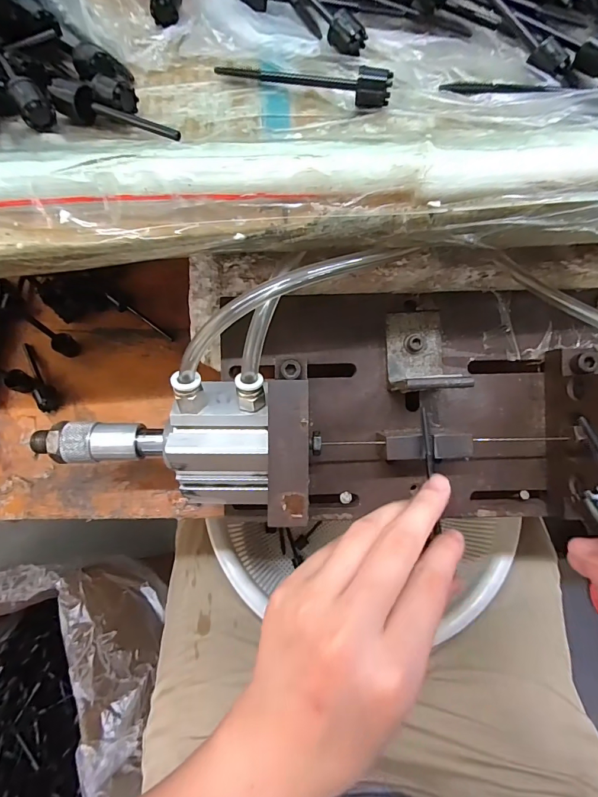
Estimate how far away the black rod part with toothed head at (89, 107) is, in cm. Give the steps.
Edge pixels: (55, 78), (178, 141)
Real size ≈ 6.4 cm
Apparent size = √((178 − 55)² + (141 − 78)²) = 138 px
Focal length ≈ 390 px
Depth = focal length × real size / apparent size = 390 × 6.4 / 138 = 18.1 cm
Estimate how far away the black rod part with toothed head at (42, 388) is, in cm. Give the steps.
Edge pixels: (24, 344), (57, 410)
Real size ≈ 5.6 cm
Apparent size = √((57 − 24)² + (410 − 344)²) = 74 px
Depth = focal length × real size / apparent size = 390 × 5.6 / 74 = 29.5 cm
